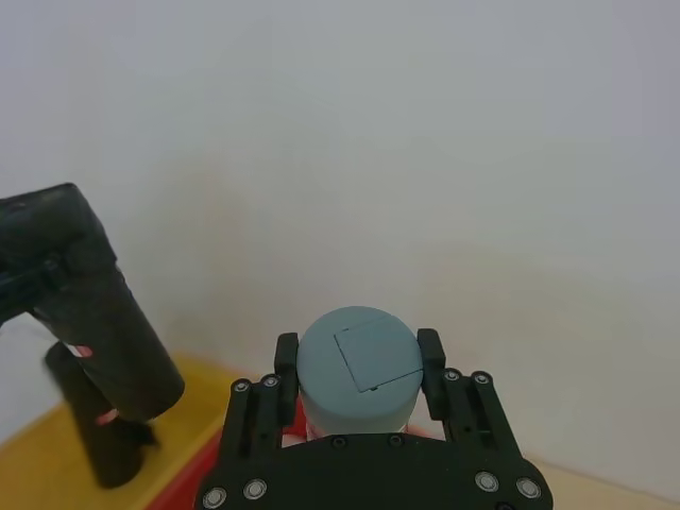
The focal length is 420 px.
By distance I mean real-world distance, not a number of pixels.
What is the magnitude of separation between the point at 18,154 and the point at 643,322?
2.115 feet

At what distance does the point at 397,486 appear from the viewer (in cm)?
9.8

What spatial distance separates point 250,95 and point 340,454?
289mm

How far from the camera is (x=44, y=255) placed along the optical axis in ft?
0.705

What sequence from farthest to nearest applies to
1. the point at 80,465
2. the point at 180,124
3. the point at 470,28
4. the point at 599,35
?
the point at 80,465, the point at 180,124, the point at 470,28, the point at 599,35

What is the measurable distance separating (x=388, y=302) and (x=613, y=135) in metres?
0.190

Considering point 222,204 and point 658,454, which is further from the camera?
point 222,204

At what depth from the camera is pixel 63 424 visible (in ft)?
1.366

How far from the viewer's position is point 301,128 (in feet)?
1.034

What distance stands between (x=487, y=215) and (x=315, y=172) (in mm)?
132

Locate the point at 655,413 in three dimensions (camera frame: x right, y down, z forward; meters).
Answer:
(0.211, 0.107, 0.279)

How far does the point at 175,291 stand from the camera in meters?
0.461

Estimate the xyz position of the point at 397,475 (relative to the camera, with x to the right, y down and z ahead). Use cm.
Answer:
(1.4, 5.3, 10.0)

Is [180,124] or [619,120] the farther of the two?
[180,124]

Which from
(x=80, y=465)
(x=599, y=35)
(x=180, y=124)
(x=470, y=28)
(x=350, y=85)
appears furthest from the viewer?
(x=80, y=465)

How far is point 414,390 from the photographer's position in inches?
6.02

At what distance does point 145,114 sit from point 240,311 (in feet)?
0.683

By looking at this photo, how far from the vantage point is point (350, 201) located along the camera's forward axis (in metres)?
0.319

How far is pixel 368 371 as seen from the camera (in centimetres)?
15.2

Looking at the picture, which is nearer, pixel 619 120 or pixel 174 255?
pixel 619 120

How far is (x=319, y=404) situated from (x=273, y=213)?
0.231 metres

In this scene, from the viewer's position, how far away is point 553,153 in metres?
0.245

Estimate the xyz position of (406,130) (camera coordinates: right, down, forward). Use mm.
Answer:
(43, -84, 280)
